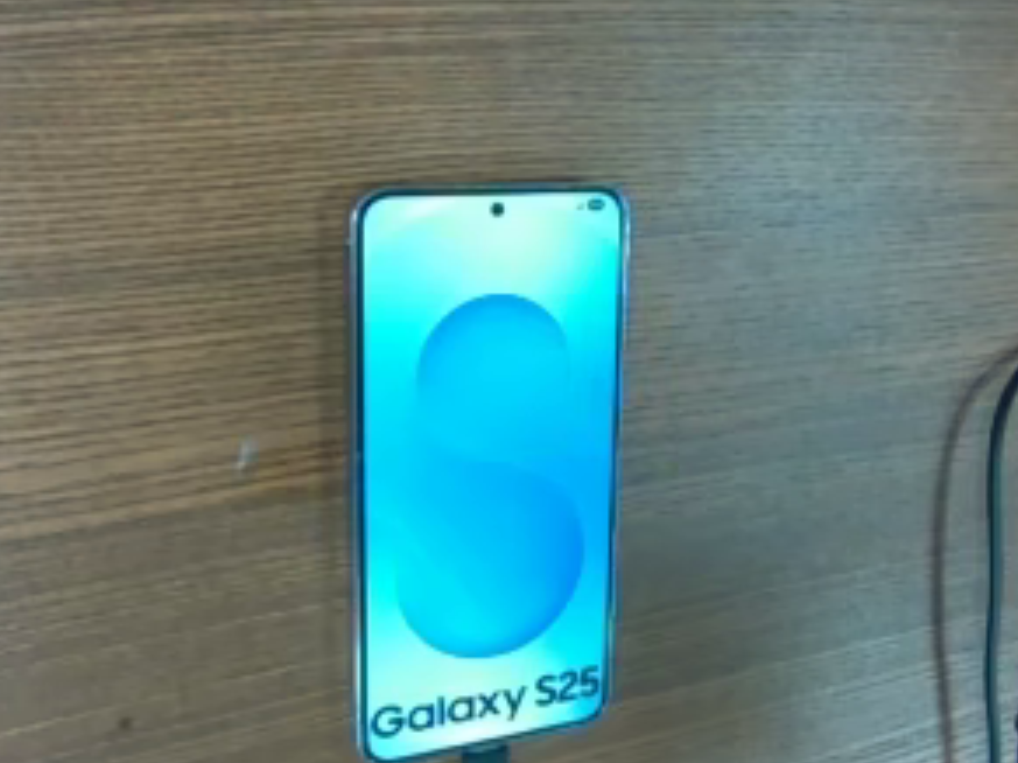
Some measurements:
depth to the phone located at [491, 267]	10.8 in
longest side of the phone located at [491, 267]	5.6 in
